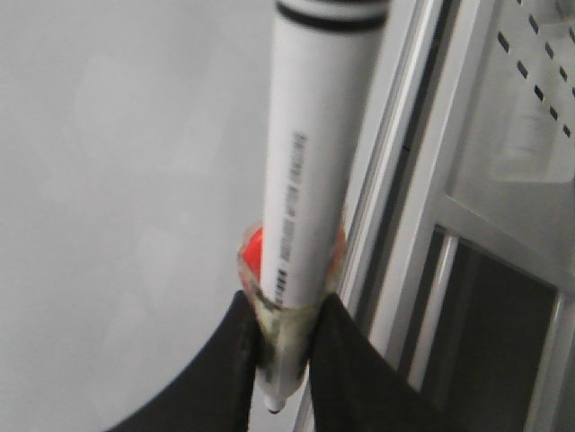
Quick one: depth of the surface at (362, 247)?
Maybe 232 mm.

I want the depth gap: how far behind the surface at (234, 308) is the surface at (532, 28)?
250 mm, approximately.

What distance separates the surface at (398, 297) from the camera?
About 259 mm.

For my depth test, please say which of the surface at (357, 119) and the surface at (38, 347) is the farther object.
My answer is the surface at (38, 347).

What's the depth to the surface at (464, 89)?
It's roughly 277 mm from the lens.

